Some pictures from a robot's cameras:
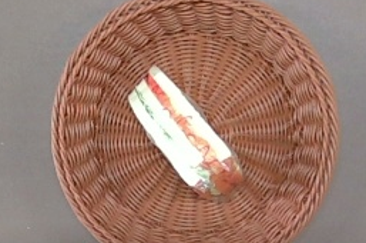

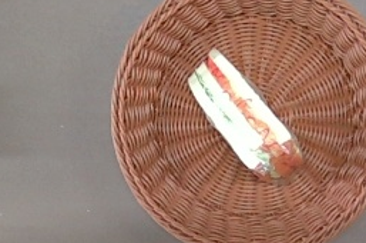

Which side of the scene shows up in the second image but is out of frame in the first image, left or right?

Left.

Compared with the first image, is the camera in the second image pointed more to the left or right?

Left.

